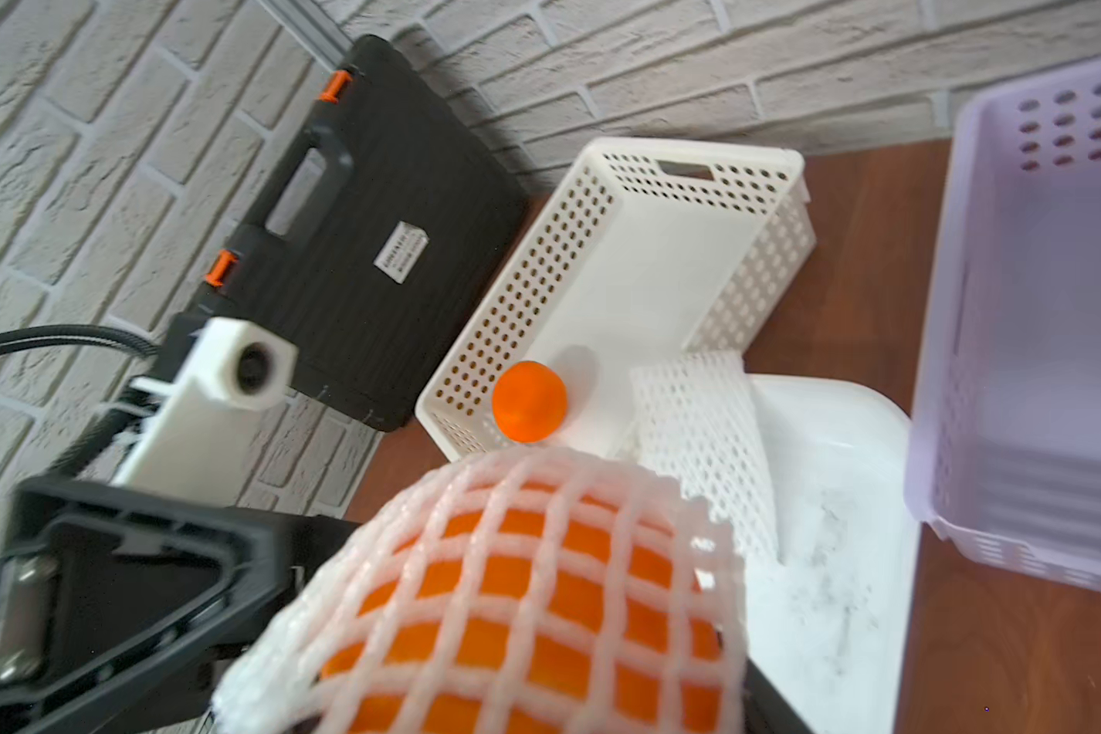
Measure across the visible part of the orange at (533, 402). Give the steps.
Real size: about 7.3 cm
Endpoints: (491, 402), (567, 402)
Size in pixels = 567 - 491 = 76 px
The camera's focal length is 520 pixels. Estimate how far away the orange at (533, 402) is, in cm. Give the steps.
Depth = focal length * real size / size in pixels = 520 * 7.3 / 76 = 49.9 cm
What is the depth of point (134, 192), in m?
0.578
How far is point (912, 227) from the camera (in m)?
0.382
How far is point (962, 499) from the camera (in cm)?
29.0
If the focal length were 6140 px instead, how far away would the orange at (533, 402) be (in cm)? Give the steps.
Depth = focal length * real size / size in pixels = 6140 * 7.3 / 76 = 589.8 cm
